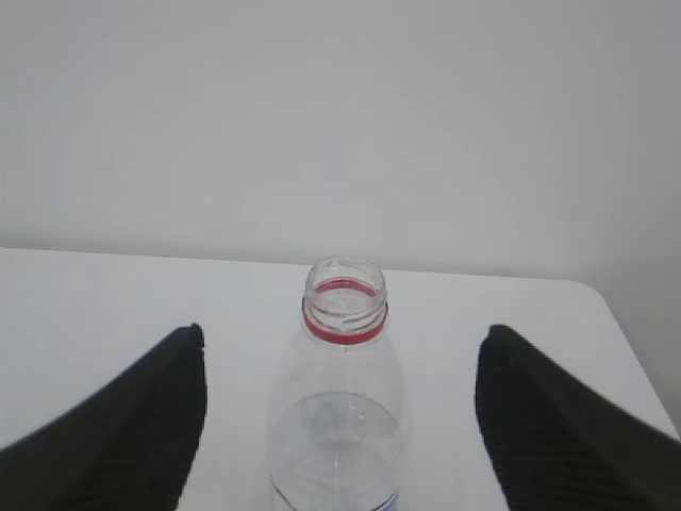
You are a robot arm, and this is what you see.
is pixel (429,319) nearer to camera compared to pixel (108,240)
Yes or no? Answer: Yes
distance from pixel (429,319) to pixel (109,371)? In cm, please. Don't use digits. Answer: Twenty-eight centimetres
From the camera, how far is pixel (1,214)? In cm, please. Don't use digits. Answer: Fifty-four centimetres
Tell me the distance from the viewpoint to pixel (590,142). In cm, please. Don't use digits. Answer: Forty-six centimetres
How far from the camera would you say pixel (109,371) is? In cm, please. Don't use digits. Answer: Forty-two centimetres
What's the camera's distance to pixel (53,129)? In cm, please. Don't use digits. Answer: Forty-eight centimetres
